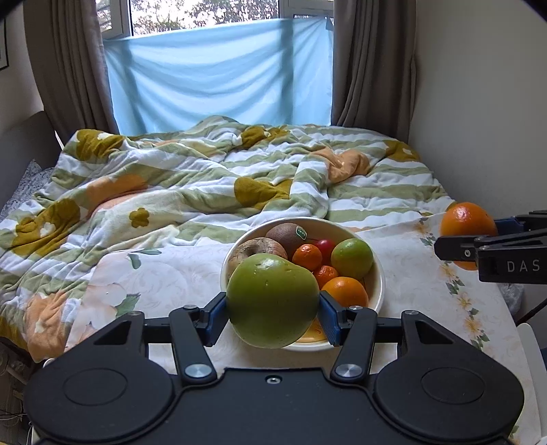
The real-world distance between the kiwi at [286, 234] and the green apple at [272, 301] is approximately 0.213 m.
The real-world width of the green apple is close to 0.046 m.
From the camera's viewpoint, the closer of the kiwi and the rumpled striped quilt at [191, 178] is the kiwi.
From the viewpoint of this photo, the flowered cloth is 0.343 m away.
